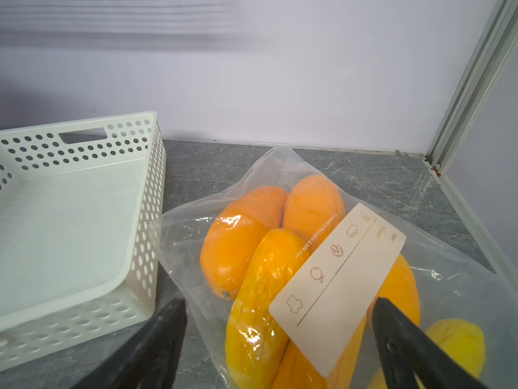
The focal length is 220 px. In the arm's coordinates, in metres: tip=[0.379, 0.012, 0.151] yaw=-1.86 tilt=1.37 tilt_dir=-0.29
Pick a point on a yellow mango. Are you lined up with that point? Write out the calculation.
Yellow mango: at (257, 339)
Going straight down, the gripper lands at: (280, 381)
Gap right in the image ≈ -0.017 m
Gap up in the image ≈ 0.020 m
Image right, in the arm's axes = (cos(yaw), sin(yaw)) = (cos(-1.86), sin(-1.86)) = (-0.285, -0.958)
Image up, in the arm's axes = (-sin(yaw), cos(yaw)) = (0.958, -0.285)
Move = gap right × image right + gap up × image up = -0.017 × (-0.285, -0.958) + 0.020 × (0.958, -0.285) = (0.024, 0.011) m
New position = tip + move = (0.379, 0.012) + (0.024, 0.011) = (0.403, 0.023) m
Length of the move = √(0.024² + 0.011²) = 0.026 m
Lined up (within 0.02 m)? 0.026 ≥ 0.02, so no
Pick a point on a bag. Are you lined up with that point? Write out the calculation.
Bag: at (222, 250)
Going straight down, the gripper lands at: (280, 381)
Gap right in the image ≈ -0.054 m
Gap up in the image ≈ 0.087 m
Image right, in the arm's axes = (cos(yaw), sin(yaw)) = (cos(-1.86), sin(-1.86)) = (-0.285, -0.958)
Image up, in the arm's axes = (-sin(yaw), cos(yaw)) = (0.958, -0.285)
Move = gap right × image right + gap up × image up = -0.054 × (-0.285, -0.958) + 0.087 × (0.958, -0.285) = (0.099, 0.027) m
New position = tip + move = (0.379, 0.012) + (0.099, 0.027) = (0.478, 0.039) m
Length of the move = √(0.099² + 0.027²) = 0.103 m
Lined up (within 0.02 m)? 0.103 ≥ 0.02, so no
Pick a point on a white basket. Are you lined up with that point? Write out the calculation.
White basket: at (63, 204)
Going straight down, the gripper lands at: (280, 381)
Gap right in the image ≈ -0.345 m
Gap up in the image ≈ 0.213 m
Image right, in the arm's axes = (cos(yaw), sin(yaw)) = (cos(-1.86), sin(-1.86)) = (-0.285, -0.958)
Image up, in the arm's axes = (-sin(yaw), cos(yaw)) = (0.958, -0.285)
Move = gap right × image right + gap up × image up = -0.345 × (-0.285, -0.958) + 0.213 × (0.958, -0.285) = (0.302, 0.270) m
New position = tip + move = (0.379, 0.012) + (0.302, 0.270) = (0.681, 0.282) m
Length of the move = √(0.302² + 0.270²) = 0.405 m
Lined up (within 0.02 m)? 0.405 ≥ 0.02, so no
